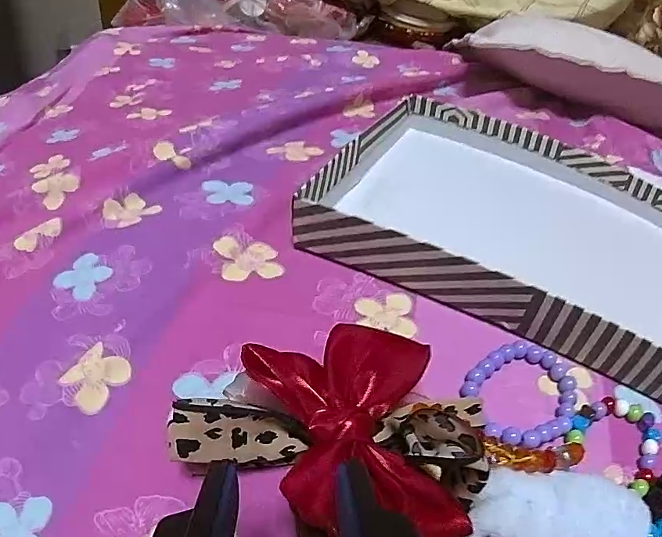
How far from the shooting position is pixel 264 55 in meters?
0.65

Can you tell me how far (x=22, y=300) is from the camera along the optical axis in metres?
0.26

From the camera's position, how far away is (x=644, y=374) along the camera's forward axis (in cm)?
22.7

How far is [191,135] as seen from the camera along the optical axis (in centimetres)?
39.1

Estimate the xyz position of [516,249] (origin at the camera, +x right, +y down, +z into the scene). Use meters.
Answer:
(0.130, -0.017, 0.321)

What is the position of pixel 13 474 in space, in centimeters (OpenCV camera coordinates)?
(-14.7, 9.1, 17.2)

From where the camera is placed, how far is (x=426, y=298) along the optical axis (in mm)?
279

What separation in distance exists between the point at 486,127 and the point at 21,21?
164.6 cm

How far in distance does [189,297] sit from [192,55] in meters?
0.50

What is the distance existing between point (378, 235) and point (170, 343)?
0.13m

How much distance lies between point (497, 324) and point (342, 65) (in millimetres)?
478

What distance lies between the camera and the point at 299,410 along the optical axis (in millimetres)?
174

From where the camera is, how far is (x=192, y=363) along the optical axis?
0.759 feet

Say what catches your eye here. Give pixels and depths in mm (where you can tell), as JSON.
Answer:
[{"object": "purple bead bracelet", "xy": [523, 393]}, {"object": "pink cushion", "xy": [594, 61], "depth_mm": 489}, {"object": "leopard-print clip", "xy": [227, 439], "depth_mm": 172}, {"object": "white floor", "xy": [539, 233], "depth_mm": 341}, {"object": "red satin bow", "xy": [352, 421], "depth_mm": 169}]

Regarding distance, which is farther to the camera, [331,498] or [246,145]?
[246,145]

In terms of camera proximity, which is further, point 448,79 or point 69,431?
point 448,79

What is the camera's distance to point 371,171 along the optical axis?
0.39 m

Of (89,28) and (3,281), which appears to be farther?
(89,28)
